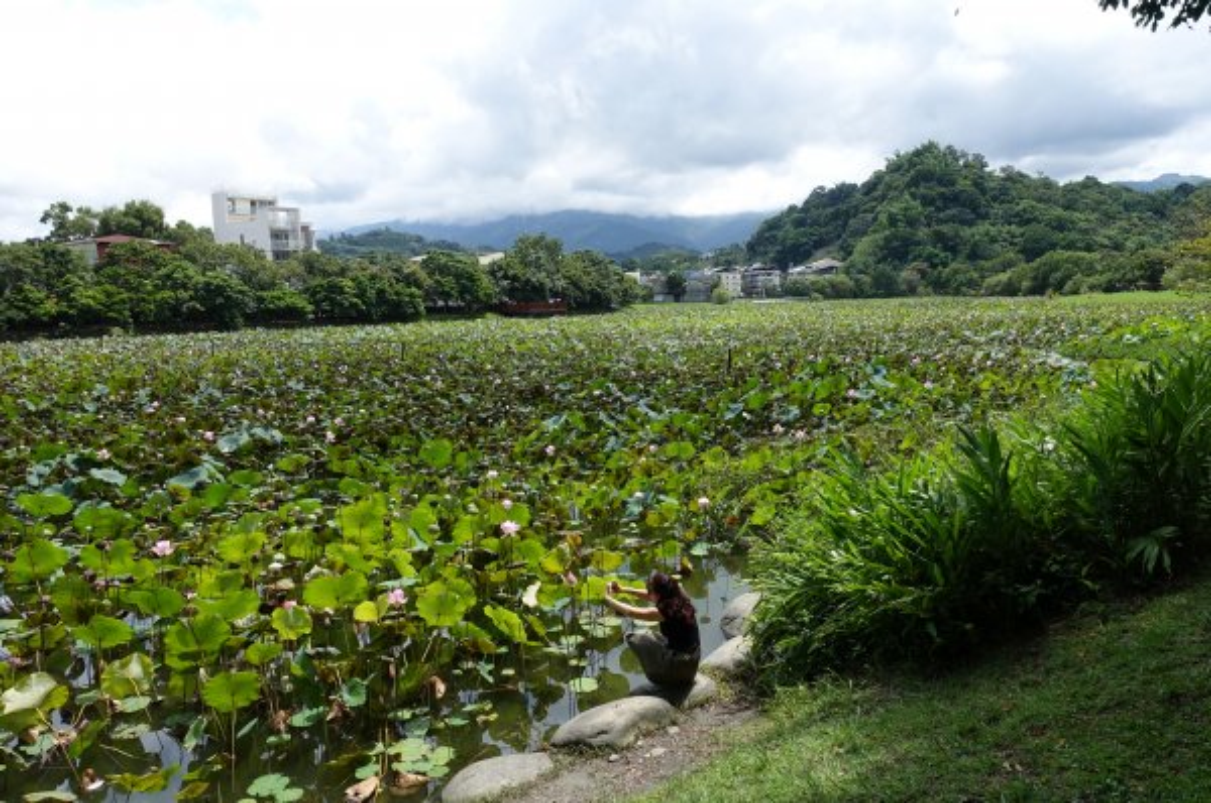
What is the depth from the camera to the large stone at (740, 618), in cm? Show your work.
Edges: (747, 592), (728, 638)
Actual span across the line of sight ~ 32.9 cm
Span in the image = sqrt((747 - 728)**2 + (638 - 592)**2) = 50 px
Focal length ~ 820 px
Distance = focal length * actual span / span in the image = 820 * 32.9 / 50 = 539.6 cm
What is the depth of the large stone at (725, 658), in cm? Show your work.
Edges: (704, 671), (749, 636)
Actual span across the line of sight ~ 31.7 cm
Span in the image = sqrt((749 - 704)**2 + (671 - 636)**2) = 57 px
Distance = focal length * actual span / span in the image = 820 * 31.7 / 57 = 456.0 cm
